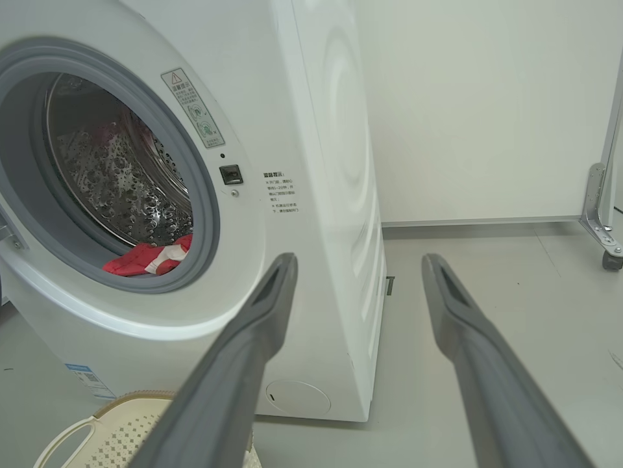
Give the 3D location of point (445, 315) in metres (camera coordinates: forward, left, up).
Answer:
(0.082, -0.036, -0.022)

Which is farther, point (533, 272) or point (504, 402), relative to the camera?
point (533, 272)

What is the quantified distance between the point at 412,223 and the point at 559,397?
0.595m

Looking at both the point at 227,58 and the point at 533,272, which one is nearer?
the point at 227,58

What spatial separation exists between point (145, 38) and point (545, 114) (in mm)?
844

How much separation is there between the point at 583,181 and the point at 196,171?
37.25 inches

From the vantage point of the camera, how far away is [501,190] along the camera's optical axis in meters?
0.847

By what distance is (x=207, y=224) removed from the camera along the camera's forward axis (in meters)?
0.388

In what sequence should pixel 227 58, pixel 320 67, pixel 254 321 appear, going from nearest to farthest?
pixel 254 321, pixel 227 58, pixel 320 67

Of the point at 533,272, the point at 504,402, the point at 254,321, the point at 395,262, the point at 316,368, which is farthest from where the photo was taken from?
the point at 395,262

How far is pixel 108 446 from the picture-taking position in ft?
1.628

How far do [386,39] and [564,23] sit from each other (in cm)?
38.8

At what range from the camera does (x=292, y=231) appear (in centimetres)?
34.4

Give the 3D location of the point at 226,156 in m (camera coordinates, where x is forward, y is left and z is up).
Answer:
(0.345, 0.089, 0.080)

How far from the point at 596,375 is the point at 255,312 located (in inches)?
27.56

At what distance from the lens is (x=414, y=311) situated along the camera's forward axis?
0.741 metres

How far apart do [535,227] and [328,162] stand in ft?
2.914

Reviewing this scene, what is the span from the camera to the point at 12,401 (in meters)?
0.757

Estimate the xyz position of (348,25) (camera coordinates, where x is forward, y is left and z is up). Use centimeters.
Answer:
(48.7, -5.4, 30.9)

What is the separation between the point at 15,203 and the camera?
465 mm

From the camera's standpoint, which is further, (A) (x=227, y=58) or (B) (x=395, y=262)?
(B) (x=395, y=262)

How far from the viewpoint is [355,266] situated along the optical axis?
19.27 inches

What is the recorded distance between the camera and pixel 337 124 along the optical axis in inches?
16.21
